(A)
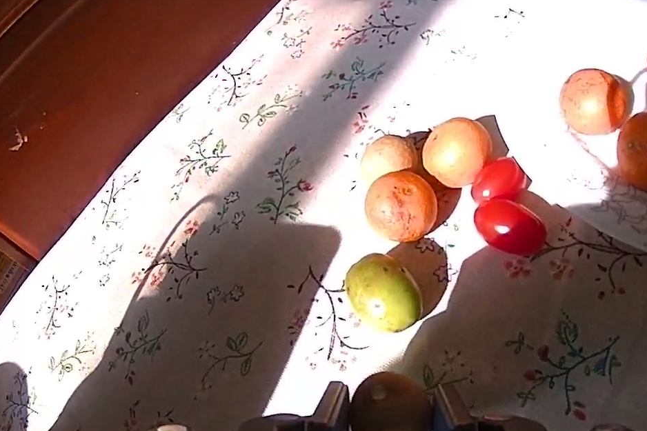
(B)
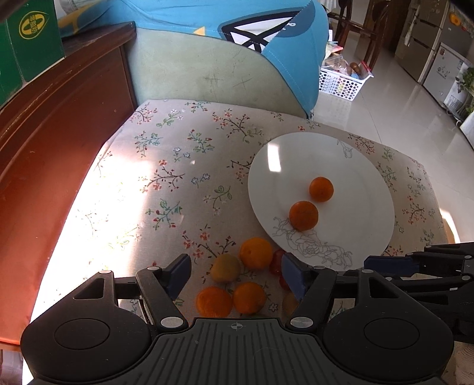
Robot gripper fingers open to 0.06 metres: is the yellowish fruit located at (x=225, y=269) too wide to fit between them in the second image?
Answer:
nope
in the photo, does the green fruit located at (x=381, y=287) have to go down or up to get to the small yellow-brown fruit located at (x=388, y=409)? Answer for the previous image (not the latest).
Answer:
down
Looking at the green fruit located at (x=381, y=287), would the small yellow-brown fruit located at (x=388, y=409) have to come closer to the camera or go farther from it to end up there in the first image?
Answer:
farther
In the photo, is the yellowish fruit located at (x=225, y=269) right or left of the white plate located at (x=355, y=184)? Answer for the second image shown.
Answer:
left
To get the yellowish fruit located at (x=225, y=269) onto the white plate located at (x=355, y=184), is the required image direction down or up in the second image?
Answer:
up
